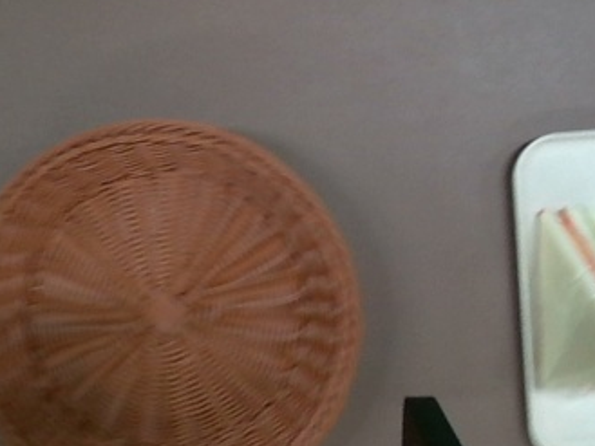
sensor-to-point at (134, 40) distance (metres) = 0.543
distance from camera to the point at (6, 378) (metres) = 0.532
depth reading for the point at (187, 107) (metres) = 0.550
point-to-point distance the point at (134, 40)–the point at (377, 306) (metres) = 0.286
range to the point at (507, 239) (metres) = 0.567
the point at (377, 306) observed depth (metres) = 0.570
